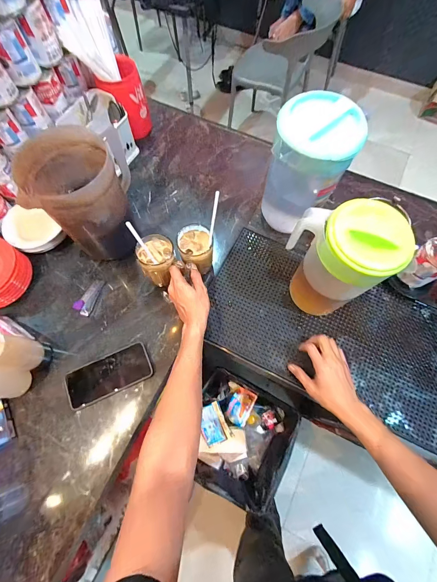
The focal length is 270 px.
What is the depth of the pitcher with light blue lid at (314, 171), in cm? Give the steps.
Edges: (348, 97), (265, 221)
True size ≈ 32.0 cm
Apparent size = √((348 − 265)² + (221 − 97)²) = 149 px
Depth = focal length × true size ÷ apparent size = 270 × 32.0 ÷ 149 = 58.0 cm
